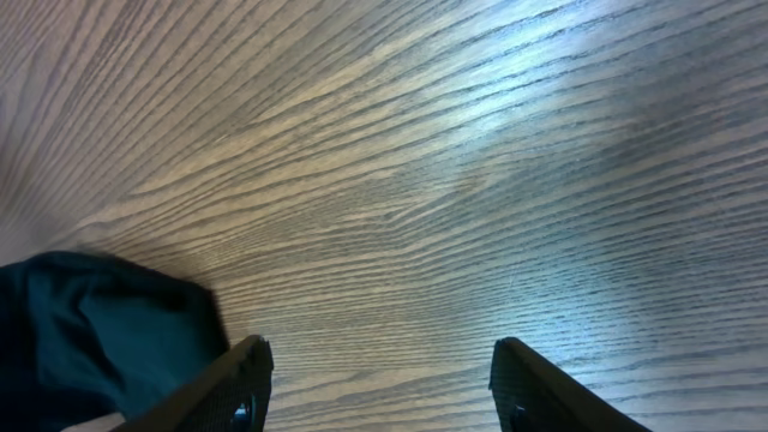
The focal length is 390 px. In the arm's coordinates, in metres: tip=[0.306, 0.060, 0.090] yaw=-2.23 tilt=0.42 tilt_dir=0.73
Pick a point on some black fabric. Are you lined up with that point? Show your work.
Black fabric: pixel (113, 335)
Going straight down, the gripper lands at: (468, 221)
Error right in the image ≈ -0.263 m
Error up in the image ≈ -0.128 m
Image right, in the arm's axes = (cos(yaw), sin(yaw)) = (cos(-2.23), sin(-2.23)) = (-0.612, -0.790)
Image up, in the arm's axes = (-sin(yaw), cos(yaw)) = (0.790, -0.612)
Move = error right × image right + error up × image up = -0.263 × (-0.612, -0.790) + (-0.128) × (0.790, -0.612) = (0.060, 0.286) m
Goal = tip + move = (0.306, 0.060) + (0.060, 0.286) = (0.366, 0.346) m
Distance to move = √(0.060² + 0.286²) = 0.292 m
Lined up (within 0.02 m)? 0.292 ≥ 0.02, so no
